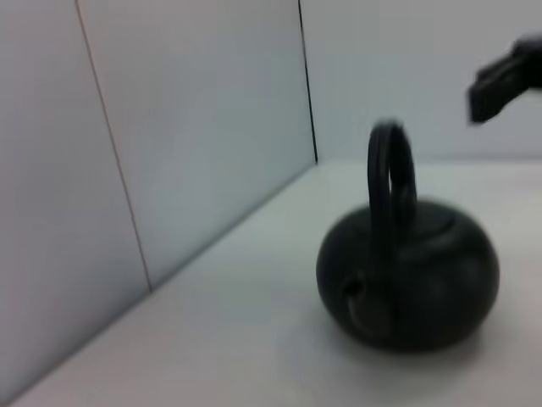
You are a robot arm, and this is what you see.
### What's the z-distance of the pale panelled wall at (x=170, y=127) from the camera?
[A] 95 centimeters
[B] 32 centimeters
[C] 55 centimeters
[C] 55 centimeters

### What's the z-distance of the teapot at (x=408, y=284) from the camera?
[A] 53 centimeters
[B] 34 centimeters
[B] 34 centimeters

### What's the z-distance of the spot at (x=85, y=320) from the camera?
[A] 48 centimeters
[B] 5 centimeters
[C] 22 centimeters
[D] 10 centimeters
[A] 48 centimeters

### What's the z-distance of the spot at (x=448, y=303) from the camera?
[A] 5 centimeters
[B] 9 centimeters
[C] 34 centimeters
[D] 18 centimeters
[C] 34 centimeters

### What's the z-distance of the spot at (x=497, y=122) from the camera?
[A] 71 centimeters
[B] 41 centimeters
[A] 71 centimeters

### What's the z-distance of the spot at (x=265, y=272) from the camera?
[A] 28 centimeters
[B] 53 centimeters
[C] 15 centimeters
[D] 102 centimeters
[B] 53 centimeters

